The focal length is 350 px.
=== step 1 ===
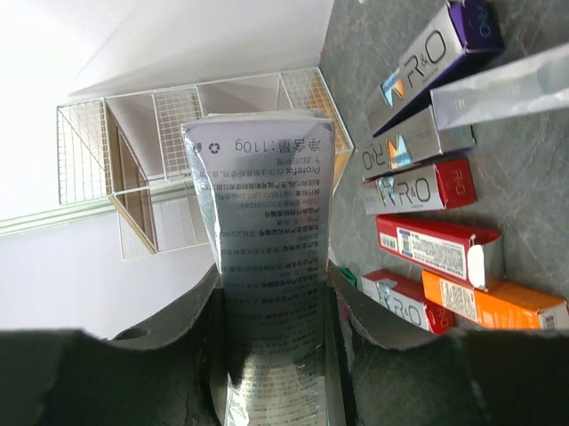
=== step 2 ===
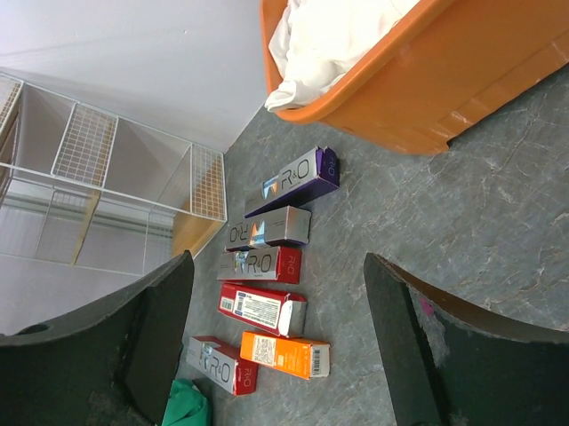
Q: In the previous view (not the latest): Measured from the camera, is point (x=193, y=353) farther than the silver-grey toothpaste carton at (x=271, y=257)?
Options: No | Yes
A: No
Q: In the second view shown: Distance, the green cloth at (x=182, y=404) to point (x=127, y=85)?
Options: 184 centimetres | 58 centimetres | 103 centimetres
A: 58 centimetres
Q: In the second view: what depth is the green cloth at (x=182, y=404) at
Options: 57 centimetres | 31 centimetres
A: 57 centimetres
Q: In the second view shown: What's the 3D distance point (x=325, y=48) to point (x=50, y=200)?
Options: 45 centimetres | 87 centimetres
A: 87 centimetres
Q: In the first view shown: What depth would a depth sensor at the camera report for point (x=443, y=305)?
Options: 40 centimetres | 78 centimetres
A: 40 centimetres
